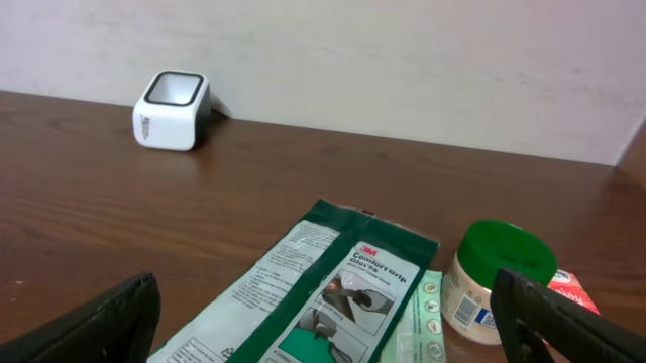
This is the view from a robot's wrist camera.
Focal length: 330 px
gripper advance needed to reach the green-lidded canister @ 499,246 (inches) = 5
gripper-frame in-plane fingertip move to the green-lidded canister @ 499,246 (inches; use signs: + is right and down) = (5, 3)
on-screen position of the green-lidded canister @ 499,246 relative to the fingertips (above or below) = above
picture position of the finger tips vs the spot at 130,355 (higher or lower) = higher
